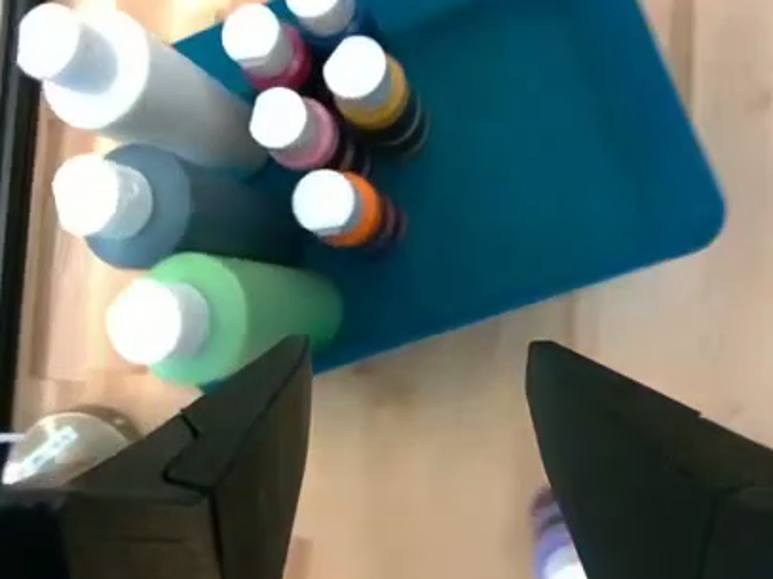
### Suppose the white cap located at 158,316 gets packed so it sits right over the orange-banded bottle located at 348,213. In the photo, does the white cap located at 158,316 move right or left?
Right.

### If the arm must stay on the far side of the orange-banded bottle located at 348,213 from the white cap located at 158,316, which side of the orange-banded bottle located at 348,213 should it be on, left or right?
Right.

